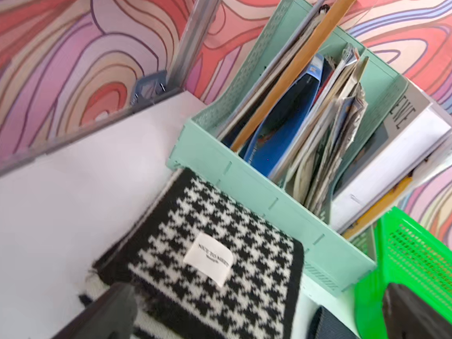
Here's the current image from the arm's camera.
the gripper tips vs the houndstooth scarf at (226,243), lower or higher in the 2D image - Lower.
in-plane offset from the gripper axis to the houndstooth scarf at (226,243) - 35 mm to the left, 145 mm down.
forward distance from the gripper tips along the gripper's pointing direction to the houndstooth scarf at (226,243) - 169 mm.
